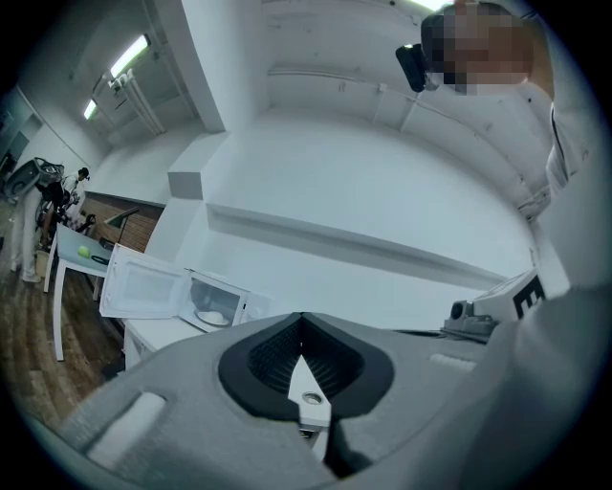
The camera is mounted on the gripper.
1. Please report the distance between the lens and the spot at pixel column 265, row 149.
1.157 m
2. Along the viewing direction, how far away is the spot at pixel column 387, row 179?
1.042 m
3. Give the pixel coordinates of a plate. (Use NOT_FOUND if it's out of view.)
column 212, row 318
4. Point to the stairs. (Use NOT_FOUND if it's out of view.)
NOT_FOUND
